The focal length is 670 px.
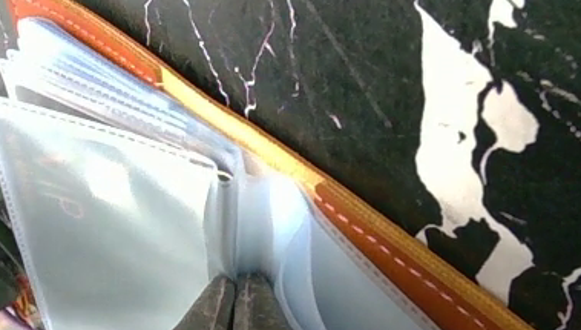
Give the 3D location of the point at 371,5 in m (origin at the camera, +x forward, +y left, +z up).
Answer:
(0.090, -0.011, 0.021)

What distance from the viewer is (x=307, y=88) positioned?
0.353ft

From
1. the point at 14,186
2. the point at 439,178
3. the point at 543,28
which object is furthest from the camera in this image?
the point at 14,186

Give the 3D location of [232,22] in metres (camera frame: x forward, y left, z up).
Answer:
(0.115, 0.010, 0.024)

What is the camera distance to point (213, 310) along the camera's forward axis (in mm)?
113

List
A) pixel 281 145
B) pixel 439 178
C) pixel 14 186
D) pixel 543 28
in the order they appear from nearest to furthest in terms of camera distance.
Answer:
1. pixel 543 28
2. pixel 439 178
3. pixel 281 145
4. pixel 14 186

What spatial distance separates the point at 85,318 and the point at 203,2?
9.7 centimetres

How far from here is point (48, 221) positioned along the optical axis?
6.04 inches

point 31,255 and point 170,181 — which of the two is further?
point 31,255

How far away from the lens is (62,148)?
137 millimetres

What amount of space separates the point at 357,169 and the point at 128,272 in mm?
73

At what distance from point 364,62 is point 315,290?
4.7 centimetres

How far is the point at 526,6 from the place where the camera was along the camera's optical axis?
7.4cm

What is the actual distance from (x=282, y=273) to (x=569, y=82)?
0.073m

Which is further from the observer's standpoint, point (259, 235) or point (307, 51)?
point (259, 235)

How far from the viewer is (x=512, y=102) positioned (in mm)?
80

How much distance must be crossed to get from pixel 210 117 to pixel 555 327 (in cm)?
7.1

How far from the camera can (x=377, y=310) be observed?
109 mm

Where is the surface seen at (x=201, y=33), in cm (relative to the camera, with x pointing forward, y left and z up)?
(12.3, 1.6, 2.4)

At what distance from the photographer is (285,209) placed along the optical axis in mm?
120

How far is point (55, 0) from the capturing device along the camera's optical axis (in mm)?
154

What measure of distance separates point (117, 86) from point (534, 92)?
0.294 ft

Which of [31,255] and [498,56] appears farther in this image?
[31,255]
